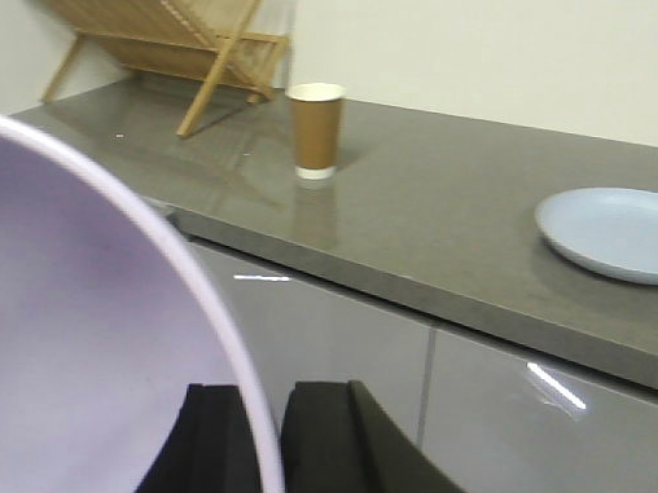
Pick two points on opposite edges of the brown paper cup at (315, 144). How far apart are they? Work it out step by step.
Real span ≈ 15.4 cm
Edge pixels: (315, 83), (315, 179)
Span in pixels = 179 - 83 = 96 px
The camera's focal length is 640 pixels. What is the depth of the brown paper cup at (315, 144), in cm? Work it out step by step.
Depth = focal length × real span / span in pixels = 640 × 15.4 / 96 = 102.7 cm
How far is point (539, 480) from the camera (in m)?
0.775
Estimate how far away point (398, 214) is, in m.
0.900
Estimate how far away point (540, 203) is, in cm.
91.3
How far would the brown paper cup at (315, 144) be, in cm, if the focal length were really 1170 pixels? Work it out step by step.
Depth = focal length × real span / span in pixels = 1170 × 15.4 / 96 = 187.7 cm
